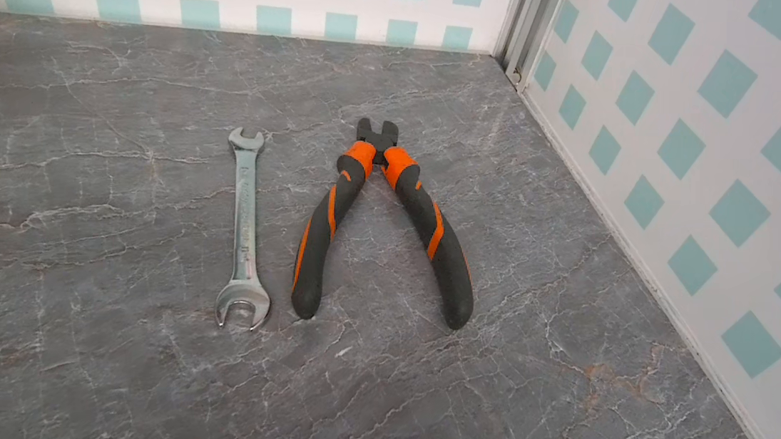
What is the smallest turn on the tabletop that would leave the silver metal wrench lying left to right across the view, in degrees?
79 degrees
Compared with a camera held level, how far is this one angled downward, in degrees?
43 degrees
